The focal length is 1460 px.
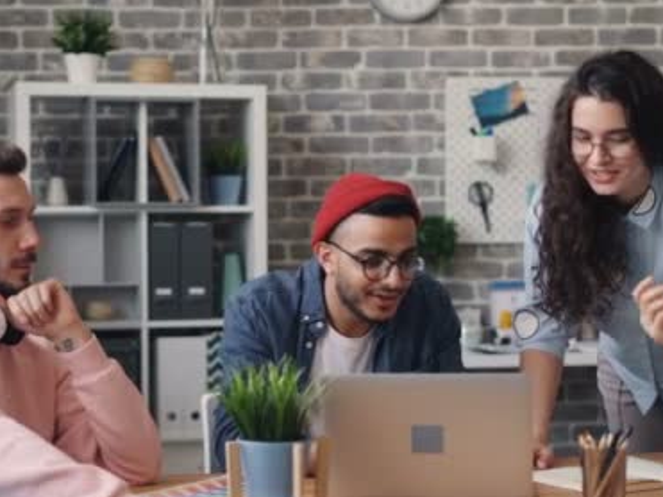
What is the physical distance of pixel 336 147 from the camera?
5625 mm

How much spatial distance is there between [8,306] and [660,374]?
1.49m

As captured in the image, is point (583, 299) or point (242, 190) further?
point (242, 190)

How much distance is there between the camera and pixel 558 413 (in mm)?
5761

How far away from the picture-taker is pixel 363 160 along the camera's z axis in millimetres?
5661

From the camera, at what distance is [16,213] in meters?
2.55

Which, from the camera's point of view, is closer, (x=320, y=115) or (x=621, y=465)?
(x=621, y=465)

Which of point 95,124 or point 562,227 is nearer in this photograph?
point 562,227

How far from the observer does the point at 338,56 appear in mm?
5619

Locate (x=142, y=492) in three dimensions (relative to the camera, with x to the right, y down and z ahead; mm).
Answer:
(-330, 425, 2532)

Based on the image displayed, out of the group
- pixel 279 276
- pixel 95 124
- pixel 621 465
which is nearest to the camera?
pixel 621 465

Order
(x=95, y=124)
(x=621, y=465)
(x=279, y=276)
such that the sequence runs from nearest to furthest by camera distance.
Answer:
1. (x=621, y=465)
2. (x=279, y=276)
3. (x=95, y=124)

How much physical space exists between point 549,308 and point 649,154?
1.29ft

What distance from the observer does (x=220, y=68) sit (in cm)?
550

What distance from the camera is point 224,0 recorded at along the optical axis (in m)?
5.53

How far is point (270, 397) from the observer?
2.17 meters

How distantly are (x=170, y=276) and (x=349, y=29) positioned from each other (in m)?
1.23

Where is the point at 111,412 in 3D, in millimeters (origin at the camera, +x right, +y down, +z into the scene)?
(-394, 293, 2608)

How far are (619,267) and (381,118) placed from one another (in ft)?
8.46

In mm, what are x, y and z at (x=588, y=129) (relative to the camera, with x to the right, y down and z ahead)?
(532, -246, 3034)

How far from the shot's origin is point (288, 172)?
559 centimetres

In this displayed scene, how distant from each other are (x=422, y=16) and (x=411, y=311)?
2761 mm

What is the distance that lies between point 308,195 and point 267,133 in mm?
310
